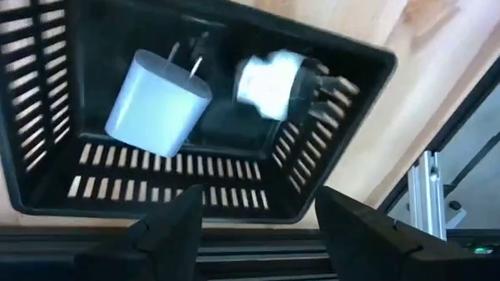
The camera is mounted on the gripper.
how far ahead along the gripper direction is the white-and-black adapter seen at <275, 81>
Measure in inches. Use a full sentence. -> The gripper's remaining advance to be level with the white-and-black adapter seen at <275, 81> is 1.7 inches.
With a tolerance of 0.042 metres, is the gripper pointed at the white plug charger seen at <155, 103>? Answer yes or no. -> No
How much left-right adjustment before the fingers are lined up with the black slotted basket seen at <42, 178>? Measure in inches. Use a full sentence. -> The off-center distance of the black slotted basket seen at <42, 178> from the gripper centerline is 4.2 inches left.
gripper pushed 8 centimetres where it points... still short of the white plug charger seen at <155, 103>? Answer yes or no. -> No
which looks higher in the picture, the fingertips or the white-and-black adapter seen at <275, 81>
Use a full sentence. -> The white-and-black adapter seen at <275, 81> is higher in the picture.
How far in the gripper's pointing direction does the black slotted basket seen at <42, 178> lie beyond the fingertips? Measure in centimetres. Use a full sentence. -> Moving straight along its axis, the tool tip reaches the level of the black slotted basket seen at <42, 178> after 2.2 centimetres.
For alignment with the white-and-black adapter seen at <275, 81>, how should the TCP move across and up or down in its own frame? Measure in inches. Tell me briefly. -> You'd move 0.4 inches right and 1.6 inches up.
